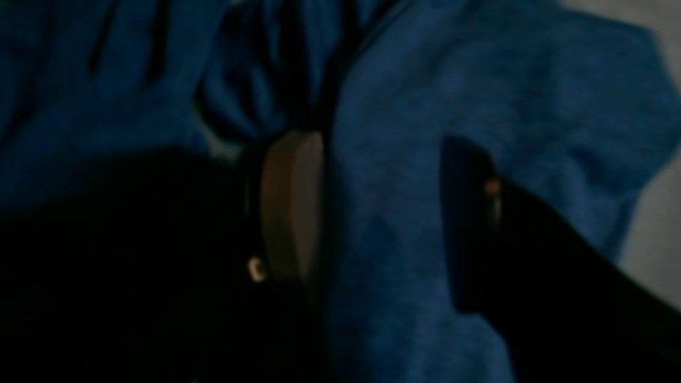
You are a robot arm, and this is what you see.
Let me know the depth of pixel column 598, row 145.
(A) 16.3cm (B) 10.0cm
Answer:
(A) 16.3cm
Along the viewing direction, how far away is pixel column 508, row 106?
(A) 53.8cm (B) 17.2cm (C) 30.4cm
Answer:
(B) 17.2cm
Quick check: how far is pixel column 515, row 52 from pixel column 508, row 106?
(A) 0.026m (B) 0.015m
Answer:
(A) 0.026m
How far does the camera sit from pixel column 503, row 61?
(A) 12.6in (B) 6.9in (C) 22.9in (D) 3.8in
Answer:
(B) 6.9in
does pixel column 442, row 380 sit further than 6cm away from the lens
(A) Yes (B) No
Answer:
(A) Yes
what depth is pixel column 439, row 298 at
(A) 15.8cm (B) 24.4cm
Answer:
(A) 15.8cm
